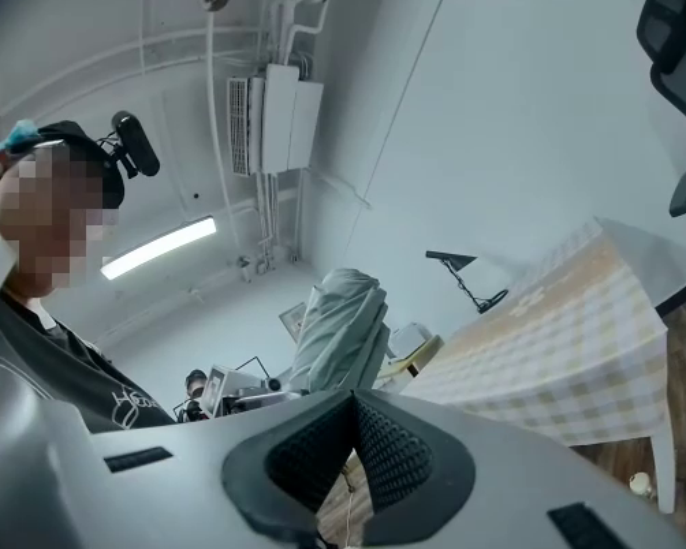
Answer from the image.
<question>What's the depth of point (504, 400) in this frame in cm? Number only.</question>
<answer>33</answer>
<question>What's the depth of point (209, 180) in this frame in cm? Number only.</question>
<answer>205</answer>
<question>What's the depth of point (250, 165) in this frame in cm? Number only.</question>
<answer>175</answer>
